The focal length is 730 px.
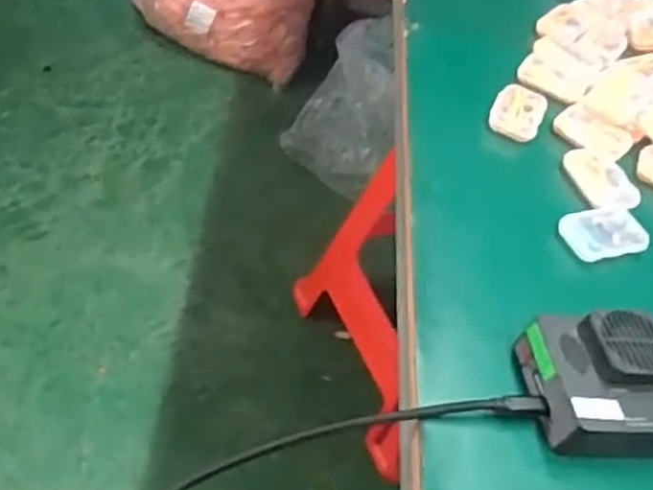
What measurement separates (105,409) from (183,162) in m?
0.587

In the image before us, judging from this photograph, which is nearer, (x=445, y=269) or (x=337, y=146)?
(x=445, y=269)

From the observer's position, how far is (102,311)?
4.061 ft

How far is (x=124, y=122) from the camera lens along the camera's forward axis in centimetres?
154.8

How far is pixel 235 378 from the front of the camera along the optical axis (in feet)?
3.923

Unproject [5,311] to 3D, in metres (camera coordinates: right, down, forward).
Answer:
(-0.566, 0.118, 1.218)

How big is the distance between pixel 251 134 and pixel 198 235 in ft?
1.063

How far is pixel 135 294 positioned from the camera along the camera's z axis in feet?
4.254

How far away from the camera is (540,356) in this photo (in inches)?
17.61

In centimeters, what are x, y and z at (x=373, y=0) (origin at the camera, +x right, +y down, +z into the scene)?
(11.5, -64.5, 190.1)

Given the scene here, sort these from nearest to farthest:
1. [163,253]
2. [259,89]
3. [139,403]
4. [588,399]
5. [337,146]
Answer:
[588,399] → [139,403] → [163,253] → [337,146] → [259,89]

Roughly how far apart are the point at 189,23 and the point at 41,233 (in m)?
0.650

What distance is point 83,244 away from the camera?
136.7 cm

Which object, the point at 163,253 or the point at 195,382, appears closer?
the point at 195,382

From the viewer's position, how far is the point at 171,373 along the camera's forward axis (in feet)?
3.900

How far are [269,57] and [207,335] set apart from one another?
753mm

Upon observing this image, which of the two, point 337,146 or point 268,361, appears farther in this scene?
point 337,146

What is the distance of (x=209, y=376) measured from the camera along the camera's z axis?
1189 millimetres

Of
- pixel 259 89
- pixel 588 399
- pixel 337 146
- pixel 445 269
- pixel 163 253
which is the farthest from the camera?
pixel 259 89

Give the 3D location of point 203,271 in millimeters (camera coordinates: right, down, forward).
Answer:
(-241, 50, 1385)

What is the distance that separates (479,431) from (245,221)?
1.056 m

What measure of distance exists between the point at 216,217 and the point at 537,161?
928 mm

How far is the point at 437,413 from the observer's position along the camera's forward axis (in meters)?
0.431
